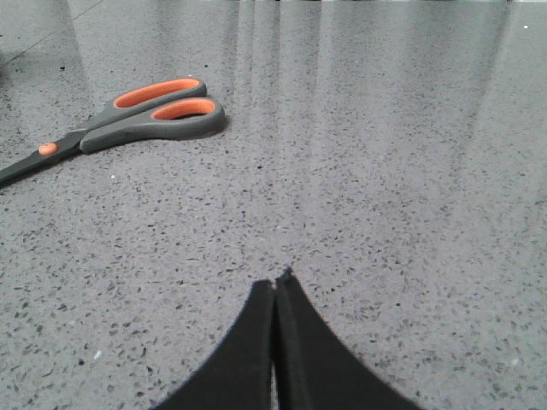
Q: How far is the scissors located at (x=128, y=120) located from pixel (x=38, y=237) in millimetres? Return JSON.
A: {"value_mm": 103}
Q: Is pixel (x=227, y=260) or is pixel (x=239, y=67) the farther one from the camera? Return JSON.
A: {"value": "pixel (x=239, y=67)"}
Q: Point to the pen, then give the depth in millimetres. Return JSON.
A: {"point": null, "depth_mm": null}
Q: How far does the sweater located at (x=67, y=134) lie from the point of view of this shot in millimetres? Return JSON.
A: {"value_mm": null}
